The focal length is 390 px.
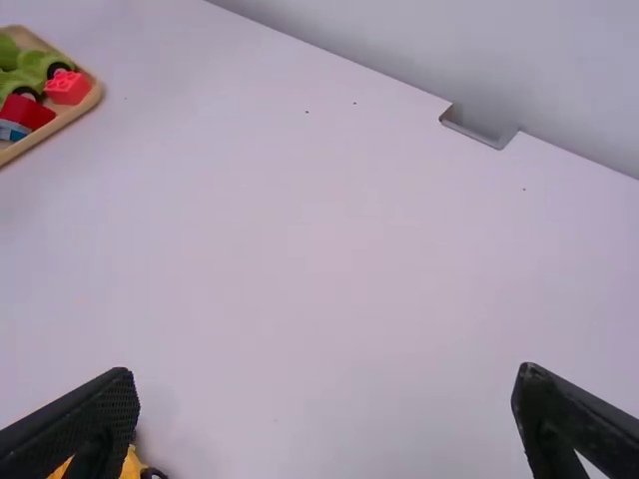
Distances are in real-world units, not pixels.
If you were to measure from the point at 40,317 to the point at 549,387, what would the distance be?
0.343 m

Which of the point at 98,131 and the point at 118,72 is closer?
the point at 98,131

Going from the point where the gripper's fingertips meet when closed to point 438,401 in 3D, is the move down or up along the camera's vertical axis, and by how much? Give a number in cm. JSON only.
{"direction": "down", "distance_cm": 6.0}

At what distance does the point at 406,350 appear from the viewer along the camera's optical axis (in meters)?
0.252

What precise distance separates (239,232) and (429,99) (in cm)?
22.4

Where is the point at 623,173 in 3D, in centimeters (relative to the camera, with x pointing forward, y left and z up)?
(32.4, -25.4, 6.0)

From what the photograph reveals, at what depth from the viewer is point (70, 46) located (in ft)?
1.694

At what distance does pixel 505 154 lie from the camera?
33.0 centimetres

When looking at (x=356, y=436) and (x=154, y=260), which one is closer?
(x=356, y=436)

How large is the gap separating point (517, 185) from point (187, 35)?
43.5 cm

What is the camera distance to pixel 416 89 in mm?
388

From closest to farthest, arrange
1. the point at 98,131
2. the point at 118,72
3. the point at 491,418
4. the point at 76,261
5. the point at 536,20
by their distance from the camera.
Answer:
the point at 491,418
the point at 536,20
the point at 76,261
the point at 98,131
the point at 118,72

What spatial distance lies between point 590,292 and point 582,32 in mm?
185

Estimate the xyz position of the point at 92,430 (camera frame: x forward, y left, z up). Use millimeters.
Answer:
(78, 46, -37)

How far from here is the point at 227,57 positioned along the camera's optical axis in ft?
1.500

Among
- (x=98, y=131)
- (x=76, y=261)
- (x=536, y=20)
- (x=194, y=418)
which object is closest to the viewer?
(x=194, y=418)

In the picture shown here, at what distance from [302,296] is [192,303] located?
82 millimetres

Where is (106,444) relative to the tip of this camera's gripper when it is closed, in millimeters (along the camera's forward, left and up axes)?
(-12, 47, -8)

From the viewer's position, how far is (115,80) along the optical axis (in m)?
0.460

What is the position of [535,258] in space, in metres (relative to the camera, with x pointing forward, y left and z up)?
(0.275, -0.152, -0.010)

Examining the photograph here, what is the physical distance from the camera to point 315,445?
22.9cm

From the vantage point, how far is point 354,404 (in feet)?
0.781

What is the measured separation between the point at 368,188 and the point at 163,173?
7.59 inches

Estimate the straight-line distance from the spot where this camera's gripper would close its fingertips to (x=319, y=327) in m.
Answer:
0.173

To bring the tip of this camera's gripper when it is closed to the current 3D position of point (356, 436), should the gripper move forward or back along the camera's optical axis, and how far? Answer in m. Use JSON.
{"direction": "forward", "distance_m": 0.134}

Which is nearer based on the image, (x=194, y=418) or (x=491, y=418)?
(x=491, y=418)

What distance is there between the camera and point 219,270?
30.1 centimetres
